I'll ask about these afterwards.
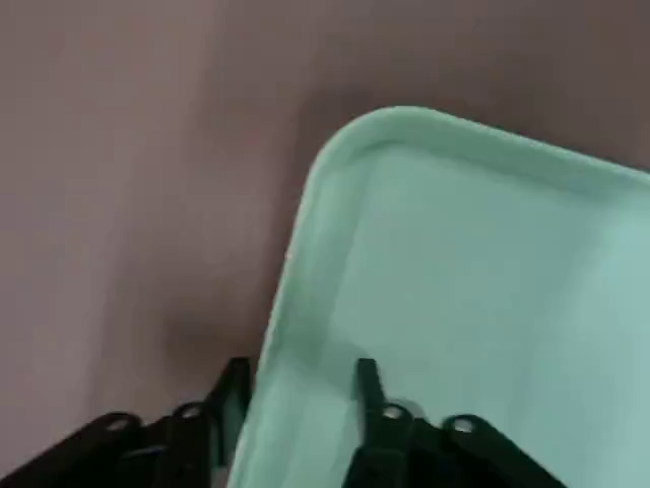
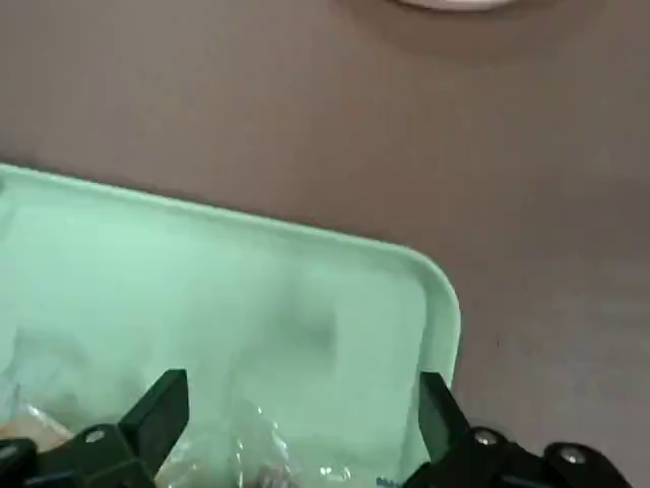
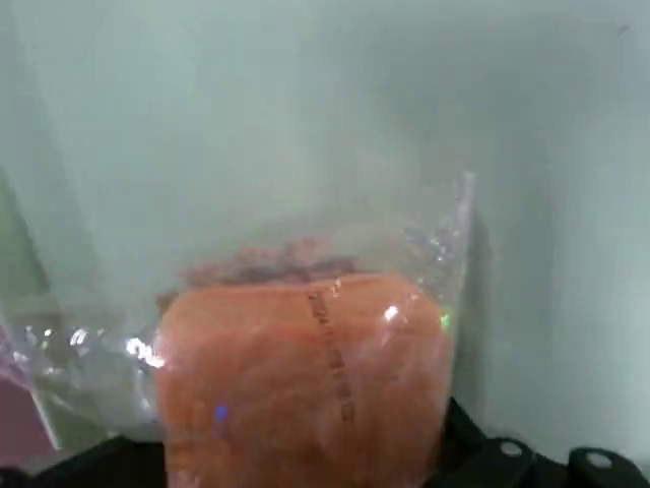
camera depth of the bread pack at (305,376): 4 in
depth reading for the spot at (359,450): 4 in
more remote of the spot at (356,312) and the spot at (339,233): The spot at (339,233)
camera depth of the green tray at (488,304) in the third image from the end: 6 in
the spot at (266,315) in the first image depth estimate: 6 in
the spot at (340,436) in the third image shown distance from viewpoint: 4 in
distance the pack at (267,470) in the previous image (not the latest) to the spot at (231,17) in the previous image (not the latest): 8 in
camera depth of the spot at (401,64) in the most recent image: 5 in
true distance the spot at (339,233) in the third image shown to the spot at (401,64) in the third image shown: 2 in
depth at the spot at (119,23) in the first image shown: 5 in
